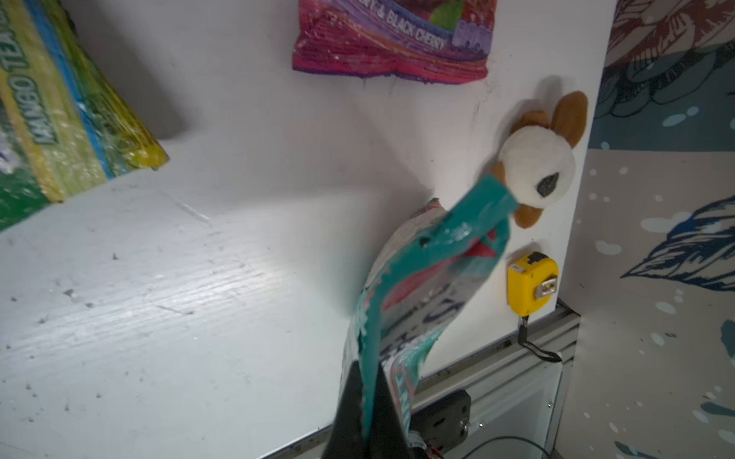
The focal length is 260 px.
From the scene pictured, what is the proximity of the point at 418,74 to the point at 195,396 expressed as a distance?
0.794 feet

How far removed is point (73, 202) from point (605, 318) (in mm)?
521

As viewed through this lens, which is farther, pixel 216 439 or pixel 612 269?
pixel 612 269

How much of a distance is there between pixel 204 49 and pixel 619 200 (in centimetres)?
42.8

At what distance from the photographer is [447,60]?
6.18 inches

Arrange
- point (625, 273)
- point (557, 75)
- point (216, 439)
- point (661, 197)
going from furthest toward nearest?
point (625, 273), point (661, 197), point (557, 75), point (216, 439)

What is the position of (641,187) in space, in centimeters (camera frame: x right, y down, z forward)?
(30.9, -4.0, 28.9)

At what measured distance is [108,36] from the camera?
0.11 m

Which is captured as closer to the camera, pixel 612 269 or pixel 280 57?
pixel 280 57

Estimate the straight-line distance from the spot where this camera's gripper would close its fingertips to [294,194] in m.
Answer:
0.10

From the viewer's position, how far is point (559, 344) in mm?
362

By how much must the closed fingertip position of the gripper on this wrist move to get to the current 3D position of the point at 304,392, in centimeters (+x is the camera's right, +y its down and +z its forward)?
(-4.8, 7.3, 11.0)

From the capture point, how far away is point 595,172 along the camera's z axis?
32.7 centimetres

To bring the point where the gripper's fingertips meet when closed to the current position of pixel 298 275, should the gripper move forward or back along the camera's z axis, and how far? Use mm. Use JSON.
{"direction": "forward", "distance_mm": 82}

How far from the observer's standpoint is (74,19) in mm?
106

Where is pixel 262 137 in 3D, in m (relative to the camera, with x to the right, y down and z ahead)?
(-0.058, -0.046, 0.144)

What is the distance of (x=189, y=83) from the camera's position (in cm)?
12.5

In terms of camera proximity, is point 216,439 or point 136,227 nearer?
point 136,227

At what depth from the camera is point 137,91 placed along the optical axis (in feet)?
0.39

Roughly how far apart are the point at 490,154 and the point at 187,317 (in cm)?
24.8

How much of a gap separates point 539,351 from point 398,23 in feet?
1.27

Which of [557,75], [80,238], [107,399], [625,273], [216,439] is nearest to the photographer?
[80,238]

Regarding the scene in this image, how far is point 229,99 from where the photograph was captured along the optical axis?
0.13 metres

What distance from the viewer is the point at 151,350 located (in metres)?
0.15

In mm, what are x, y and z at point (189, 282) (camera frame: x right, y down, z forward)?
(-103, 31, 149)

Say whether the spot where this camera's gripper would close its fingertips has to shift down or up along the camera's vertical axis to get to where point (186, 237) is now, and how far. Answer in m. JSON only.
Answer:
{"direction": "up", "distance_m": 0.044}

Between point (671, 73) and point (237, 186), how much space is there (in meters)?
0.41
